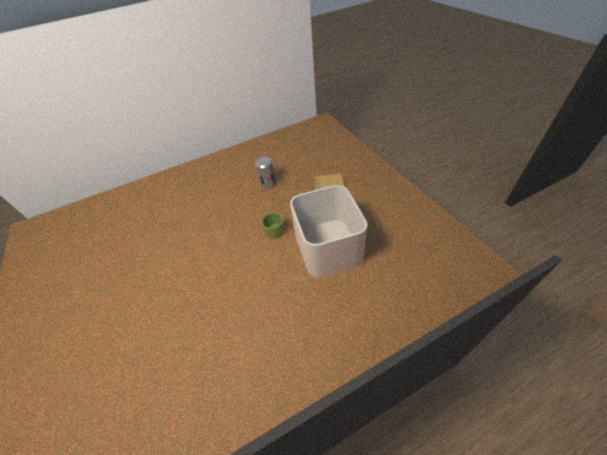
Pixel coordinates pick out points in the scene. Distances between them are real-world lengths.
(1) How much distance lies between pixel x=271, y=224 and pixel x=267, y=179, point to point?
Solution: approx. 204mm
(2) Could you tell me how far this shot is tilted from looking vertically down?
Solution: approx. 41 deg
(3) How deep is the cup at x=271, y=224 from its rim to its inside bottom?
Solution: approx. 55mm
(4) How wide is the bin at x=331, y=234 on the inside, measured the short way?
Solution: approx. 179mm
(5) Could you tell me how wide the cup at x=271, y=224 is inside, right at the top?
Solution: approx. 68mm
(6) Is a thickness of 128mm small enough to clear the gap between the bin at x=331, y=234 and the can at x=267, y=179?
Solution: yes
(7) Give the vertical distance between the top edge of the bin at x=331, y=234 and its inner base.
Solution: approx. 163mm
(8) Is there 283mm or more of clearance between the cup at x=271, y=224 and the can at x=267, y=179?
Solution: no
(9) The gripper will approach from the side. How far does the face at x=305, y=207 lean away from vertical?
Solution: approx. 0 deg
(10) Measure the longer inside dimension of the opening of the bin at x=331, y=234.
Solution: approx. 204mm
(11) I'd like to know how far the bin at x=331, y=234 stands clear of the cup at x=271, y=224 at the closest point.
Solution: approx. 44mm
